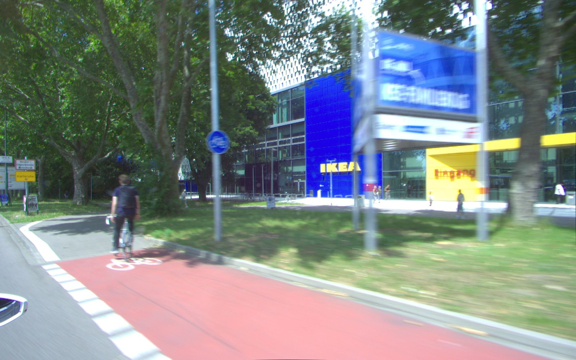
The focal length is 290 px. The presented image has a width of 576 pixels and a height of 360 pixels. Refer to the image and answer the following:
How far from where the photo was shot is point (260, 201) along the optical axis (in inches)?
1367

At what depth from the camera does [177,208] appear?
13.6 metres

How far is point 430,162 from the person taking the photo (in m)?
28.8

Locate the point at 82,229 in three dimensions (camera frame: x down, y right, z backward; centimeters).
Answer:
(156, -763, -1092)

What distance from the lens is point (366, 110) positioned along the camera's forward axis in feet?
18.8

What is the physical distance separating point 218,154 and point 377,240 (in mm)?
4598

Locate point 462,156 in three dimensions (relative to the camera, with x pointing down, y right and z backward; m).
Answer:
(-2.58, 16.20, -27.39)

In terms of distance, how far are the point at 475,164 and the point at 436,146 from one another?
23.4 metres

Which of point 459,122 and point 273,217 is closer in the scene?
point 459,122

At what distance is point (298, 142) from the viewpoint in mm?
40866

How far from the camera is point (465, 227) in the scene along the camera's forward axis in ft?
31.5

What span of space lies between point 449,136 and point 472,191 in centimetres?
2449

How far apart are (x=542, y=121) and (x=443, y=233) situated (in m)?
4.83

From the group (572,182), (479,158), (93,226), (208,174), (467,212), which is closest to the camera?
(93,226)

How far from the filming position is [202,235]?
847 cm

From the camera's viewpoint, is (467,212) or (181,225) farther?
(467,212)

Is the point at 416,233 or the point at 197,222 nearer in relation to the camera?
the point at 416,233

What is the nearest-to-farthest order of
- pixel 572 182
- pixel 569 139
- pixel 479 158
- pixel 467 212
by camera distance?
pixel 467 212 → pixel 569 139 → pixel 572 182 → pixel 479 158

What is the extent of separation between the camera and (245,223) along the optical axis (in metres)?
10.7

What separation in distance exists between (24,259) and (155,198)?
238 inches

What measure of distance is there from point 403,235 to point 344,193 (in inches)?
1082

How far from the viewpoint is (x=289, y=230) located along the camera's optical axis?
8.64 meters

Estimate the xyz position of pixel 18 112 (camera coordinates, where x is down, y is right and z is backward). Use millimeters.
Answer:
(-6771, -26007, -28397)
